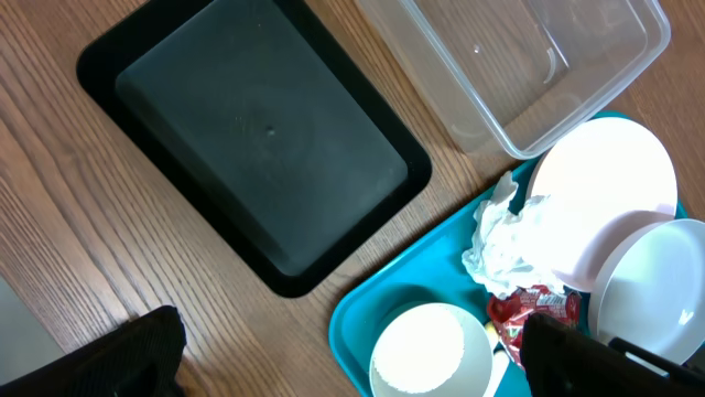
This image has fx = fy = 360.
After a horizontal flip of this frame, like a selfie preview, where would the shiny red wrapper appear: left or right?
left

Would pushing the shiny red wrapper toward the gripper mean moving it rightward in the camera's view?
no

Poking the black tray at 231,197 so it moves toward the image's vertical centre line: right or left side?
left

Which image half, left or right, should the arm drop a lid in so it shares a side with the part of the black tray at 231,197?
left

